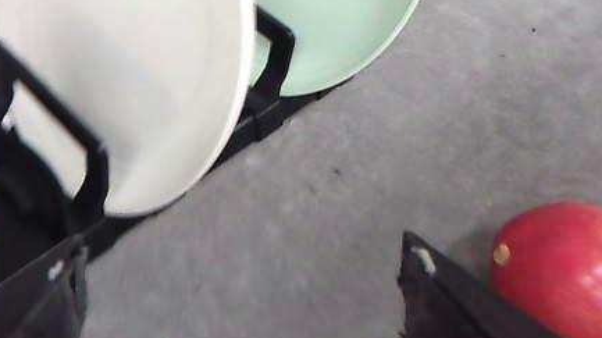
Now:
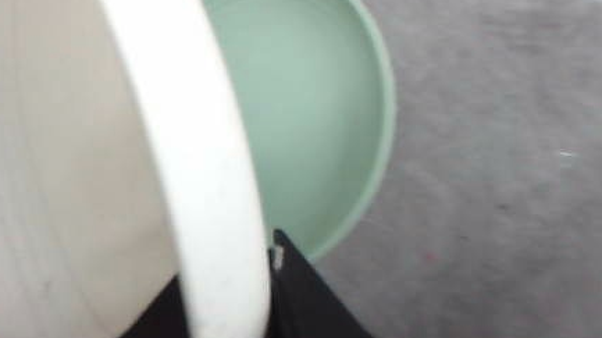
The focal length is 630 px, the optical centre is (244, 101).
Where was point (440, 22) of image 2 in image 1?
out of view
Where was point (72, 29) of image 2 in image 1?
out of view
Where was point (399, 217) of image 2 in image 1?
[442, 46]
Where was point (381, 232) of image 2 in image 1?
[428, 60]
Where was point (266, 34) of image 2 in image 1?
out of view
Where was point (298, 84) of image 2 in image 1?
out of view
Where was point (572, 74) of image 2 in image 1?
out of view
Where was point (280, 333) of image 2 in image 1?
on the gripper
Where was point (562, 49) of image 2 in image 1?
out of view
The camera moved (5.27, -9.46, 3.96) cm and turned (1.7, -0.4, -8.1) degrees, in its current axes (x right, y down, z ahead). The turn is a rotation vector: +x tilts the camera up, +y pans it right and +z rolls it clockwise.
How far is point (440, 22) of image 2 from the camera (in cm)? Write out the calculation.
Same point in image 1: out of view, so can't triangulate
Estimated depth: about 68.2 cm
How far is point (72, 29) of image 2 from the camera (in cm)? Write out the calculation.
Same point in image 1: out of view, so can't triangulate
Estimated depth: about 15.6 cm
